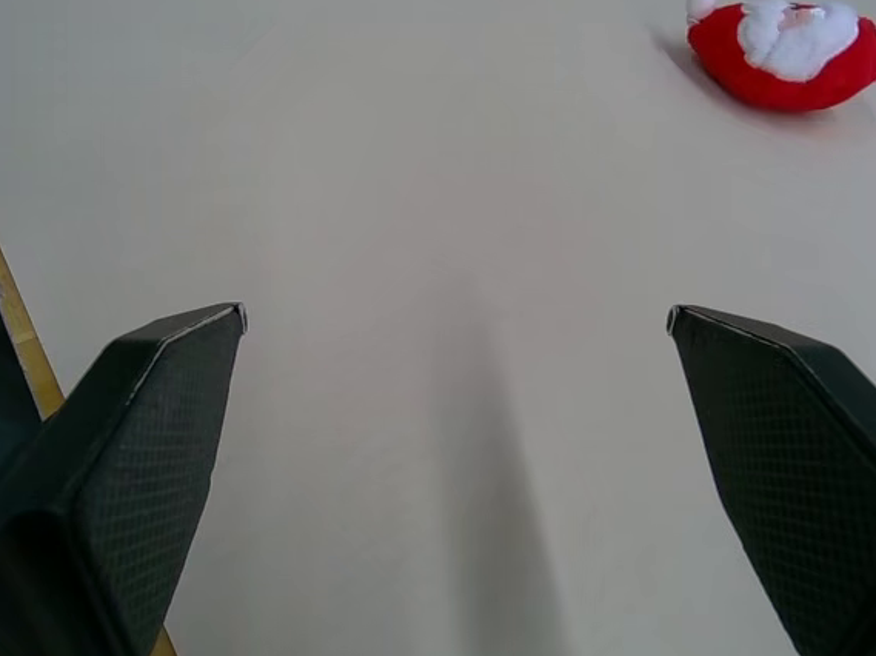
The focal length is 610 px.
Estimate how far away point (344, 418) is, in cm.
14.9
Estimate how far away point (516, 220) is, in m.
0.196
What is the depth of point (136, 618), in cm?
6.2
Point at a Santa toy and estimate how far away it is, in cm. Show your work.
Location: (787, 56)
Edge pixels: (780, 111), (791, 4)
Size in the image = √((791 - 780)² + (111 - 4)²) = 108 px
Real size ≈ 4.1 cm
Distance = focal length · real size / size in the image = 610 · 4.1 / 108 = 23.2 cm
